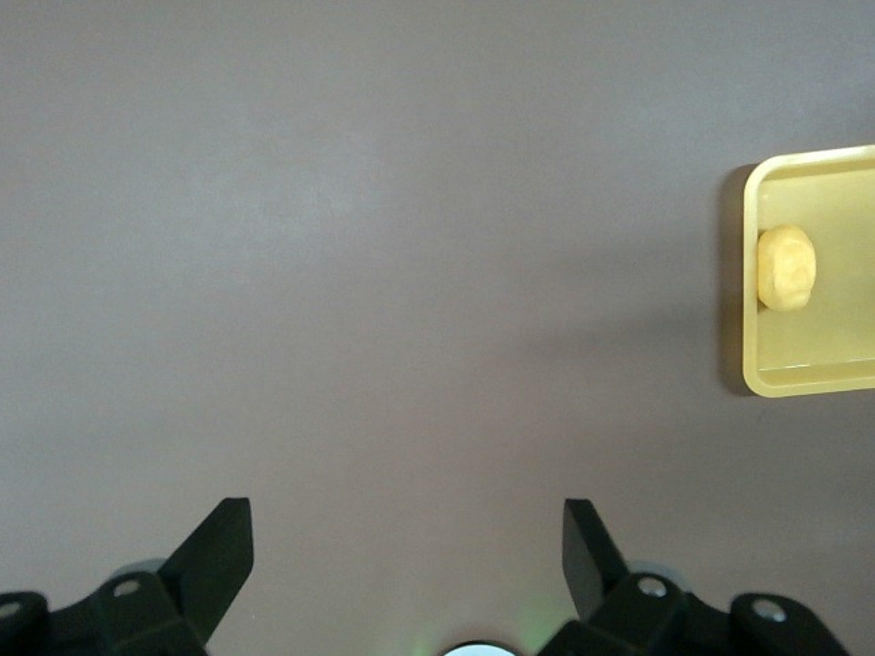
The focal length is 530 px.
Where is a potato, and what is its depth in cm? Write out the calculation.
Pixel: (785, 267)
Edge pixels: (786, 226), (786, 310)
Apparent size = 310 - 226 = 84 px
Real size ≈ 8.9 cm
Depth = focal length × real size / apparent size = 530 × 8.9 / 84 = 56.2 cm
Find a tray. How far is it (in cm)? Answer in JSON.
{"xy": [807, 376], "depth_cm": 60.3}
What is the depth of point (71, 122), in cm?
58.7
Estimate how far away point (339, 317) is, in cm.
61.9
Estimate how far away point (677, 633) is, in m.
0.096
